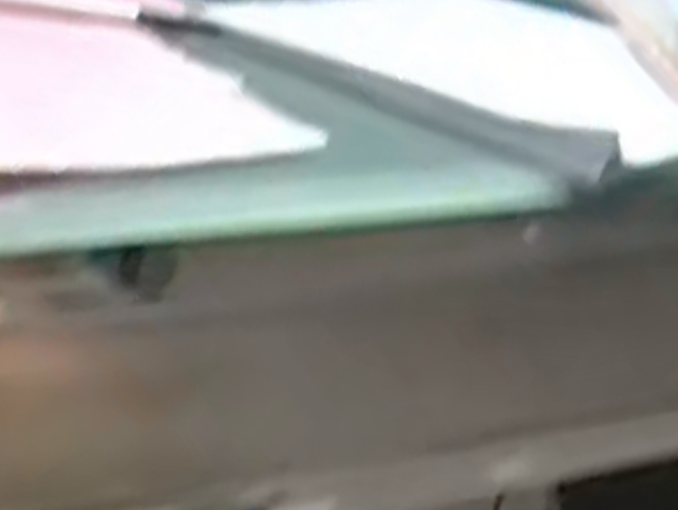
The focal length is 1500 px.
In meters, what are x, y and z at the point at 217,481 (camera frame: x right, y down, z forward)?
(-0.054, 0.101, 0.688)

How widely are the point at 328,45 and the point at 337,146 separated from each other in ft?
0.744

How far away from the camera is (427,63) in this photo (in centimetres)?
90.5

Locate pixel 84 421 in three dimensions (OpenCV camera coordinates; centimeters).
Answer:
(-10.4, 6.7, 63.0)

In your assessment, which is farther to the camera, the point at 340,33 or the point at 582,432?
the point at 340,33

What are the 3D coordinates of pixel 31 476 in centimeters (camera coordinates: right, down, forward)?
(-12.3, 8.9, 62.3)

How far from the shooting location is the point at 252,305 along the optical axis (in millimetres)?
645

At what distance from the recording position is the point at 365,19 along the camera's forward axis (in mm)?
878

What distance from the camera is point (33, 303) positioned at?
1.902 ft

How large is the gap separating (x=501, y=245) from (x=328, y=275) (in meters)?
0.083

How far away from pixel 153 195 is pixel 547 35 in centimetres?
41.3

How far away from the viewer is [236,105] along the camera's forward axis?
0.718 m

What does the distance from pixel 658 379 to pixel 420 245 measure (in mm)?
165

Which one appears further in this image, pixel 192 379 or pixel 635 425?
pixel 635 425

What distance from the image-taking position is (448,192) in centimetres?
65.5

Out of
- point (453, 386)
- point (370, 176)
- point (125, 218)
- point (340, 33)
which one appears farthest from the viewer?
point (340, 33)

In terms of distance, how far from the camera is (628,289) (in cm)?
71.7

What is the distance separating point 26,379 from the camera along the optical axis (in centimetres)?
60.0

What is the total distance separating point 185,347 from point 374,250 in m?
0.091

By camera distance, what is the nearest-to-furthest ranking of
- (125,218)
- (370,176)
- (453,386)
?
(125,218) → (370,176) → (453,386)

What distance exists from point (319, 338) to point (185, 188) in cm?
11.0

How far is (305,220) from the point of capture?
0.625 metres

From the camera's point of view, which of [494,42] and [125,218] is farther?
[494,42]
